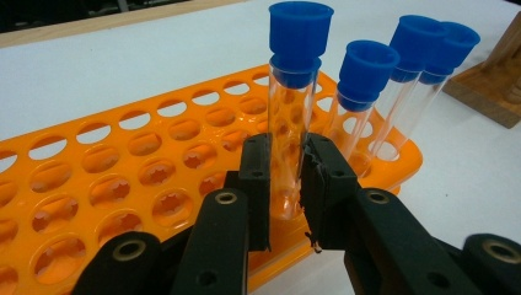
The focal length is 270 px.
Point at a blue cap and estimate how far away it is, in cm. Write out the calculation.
Pixel: (371, 59)
Edge pixels: (353, 111), (377, 41)
Span in pixels = √((377 - 353)² + (111 - 41)²) = 74 px
Physical span ≈ 2.3 cm
Depth = focal length · physical span / span in pixels = 270 · 2.3 / 74 = 8.4 cm
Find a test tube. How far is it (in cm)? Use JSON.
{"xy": [299, 19], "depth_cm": 6.1}
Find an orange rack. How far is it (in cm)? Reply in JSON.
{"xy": [113, 173], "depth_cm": 13.2}
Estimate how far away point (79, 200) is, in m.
0.122
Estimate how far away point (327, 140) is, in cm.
9.4
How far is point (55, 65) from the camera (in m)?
0.277
